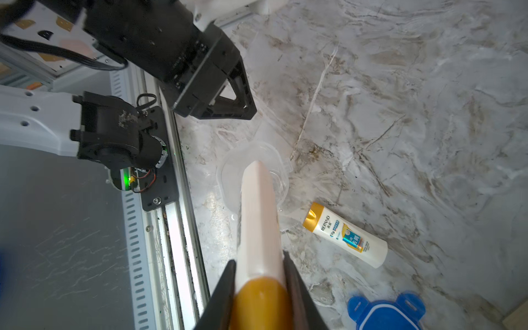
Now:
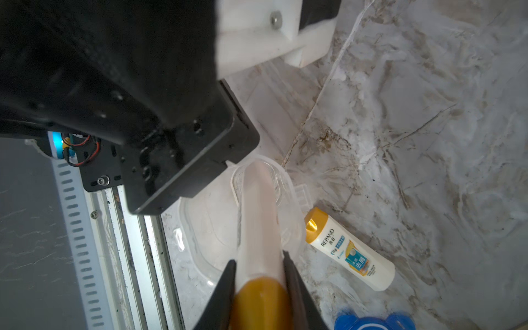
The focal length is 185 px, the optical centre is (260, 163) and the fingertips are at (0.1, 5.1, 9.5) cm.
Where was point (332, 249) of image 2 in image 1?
[330, 231]
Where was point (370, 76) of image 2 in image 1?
[337, 106]
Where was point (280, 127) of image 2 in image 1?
[280, 148]
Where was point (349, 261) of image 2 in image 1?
[346, 241]
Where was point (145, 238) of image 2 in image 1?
[184, 246]
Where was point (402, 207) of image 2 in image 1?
[384, 195]
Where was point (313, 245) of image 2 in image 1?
[316, 233]
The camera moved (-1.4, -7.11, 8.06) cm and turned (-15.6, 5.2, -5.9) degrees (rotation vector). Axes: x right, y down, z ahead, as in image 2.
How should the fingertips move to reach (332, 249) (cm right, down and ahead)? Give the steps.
Same point in image 1: (330, 231)
Lens distortion: small
With the camera's turn undone = (330, 231) rotated by (15.6, -5.2, 5.9) degrees = (304, 182)
Parallax in y = 182 - 249 = -67 px
Pixels from centre = 182 - 163 = 19 px
Depth = (focal length * move down - pixels from centre * move ahead) / parallax = (185 * (-7.11) - 19 * 8.06) / (-67) = (-1315.35 - 153.14) / (-67) = -1468.49 / (-67) = 21.9 cm
Right of the camera: about 8.6 cm
Down from the camera: about 9.4 cm
From the fingertips = (right, down, depth) - fingertips = (8.6, 9.4, 21.9) - (0.1, 5.1, 9.5) = (8.5, 4.3, 12.4) cm
Would closing now pinch that exact spot? no
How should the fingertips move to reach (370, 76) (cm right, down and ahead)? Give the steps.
Same point in image 1: (337, 106)
Lens distortion: small
With the camera's turn undone = (337, 106) rotated by (15.6, -5.2, 5.9) degrees = (335, 56)
Parallax in x = 335 - 370 = -35 px
Pixels from centre = 335 - 260 = 75 px
Depth = (focal length * move right - pixels from centre * move ahead) / parallax = (185 * (-1.4) - 75 * 8.06) / (-35) = (-259 - 604.5) / (-35) = -863.5 / (-35) = 24.7 cm
Right of the camera: about 14.7 cm
Down from the camera: about -10.9 cm
From the fingertips = (right, down, depth) - fingertips = (14.7, -10.9, 24.7) - (0.1, 5.1, 9.5) = (14.6, -16.0, 15.2) cm
Would closing now pinch that exact spot? no
